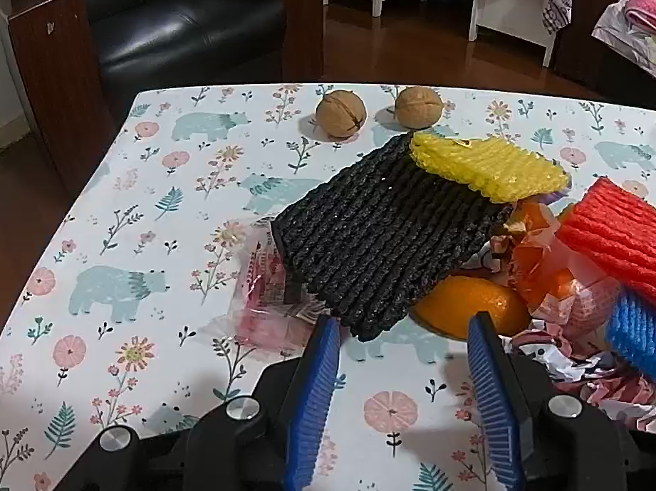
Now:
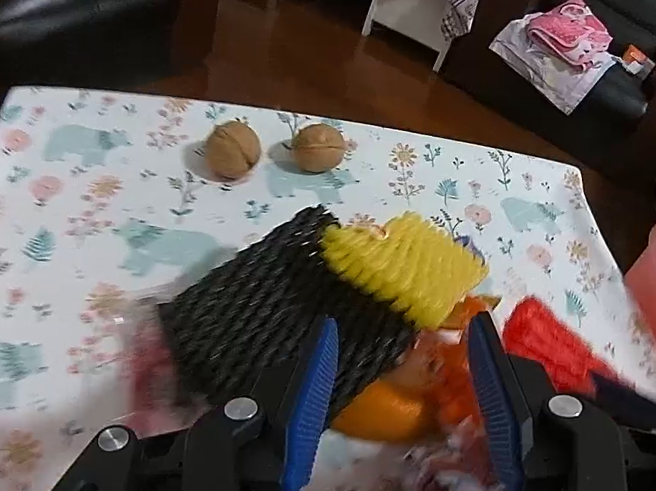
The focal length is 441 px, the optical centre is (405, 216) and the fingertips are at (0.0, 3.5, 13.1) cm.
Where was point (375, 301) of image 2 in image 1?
[461, 192]
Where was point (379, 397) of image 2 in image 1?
[469, 289]
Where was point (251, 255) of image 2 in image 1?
[351, 170]
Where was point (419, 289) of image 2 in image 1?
[505, 175]
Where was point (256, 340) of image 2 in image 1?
[354, 235]
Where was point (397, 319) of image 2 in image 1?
[482, 206]
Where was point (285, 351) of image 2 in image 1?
[380, 244]
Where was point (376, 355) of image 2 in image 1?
[464, 239]
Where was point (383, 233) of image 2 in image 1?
[467, 142]
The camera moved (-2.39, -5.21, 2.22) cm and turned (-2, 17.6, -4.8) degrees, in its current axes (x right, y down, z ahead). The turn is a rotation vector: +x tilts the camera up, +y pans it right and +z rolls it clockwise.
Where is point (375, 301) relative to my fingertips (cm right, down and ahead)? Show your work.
Same point in image 1: (461, 192)
Lens distortion: small
Corrected for the turn = (461, 192) rotated by (2, -17.6, 4.8) degrees = (327, 175)
Parallax in y = 175 − 301 = -126 px
Pixels from centre = 175 − 216 = -41 px
Depth = (focal length × move down − pixels from centre × move ahead) ÷ parallax = (441 × (-5.21) − (-41) × 2.22) ÷ (-126) = (-2297.61 − (-91.02)) ÷ (-126) = -2206.59 ÷ (-126) = 17.5 cm
Right of the camera = (x − centre x) × depth ÷ focal length = (375 − 405) × 17.5 ÷ 441 = -1.2 cm
Down from the camera = (y − centre y) × depth ÷ focal length = (301 − 216) × 17.5 ÷ 441 = 3.4 cm
From the fingertips = (right, down, depth) − fingertips = (-1.2, 3.4, 17.5) − (0.0, 3.5, 13.1) = (-1.2, -0.1, 4.4) cm
Between the fingers? no
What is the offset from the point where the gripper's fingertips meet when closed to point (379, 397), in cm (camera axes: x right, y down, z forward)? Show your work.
Same point in image 1: (469, 289)
Lens distortion: too large to triangulate
Depth ≈ 18.3 cm
Right of the camera ≈ -1.2 cm
Down from the camera ≈ 8.0 cm
From the fingertips = (right, down, depth) − fingertips = (-1.2, 8.0, 18.3) − (0.0, 3.5, 13.1) = (-1.2, 4.5, 5.2) cm
Between the fingers? no
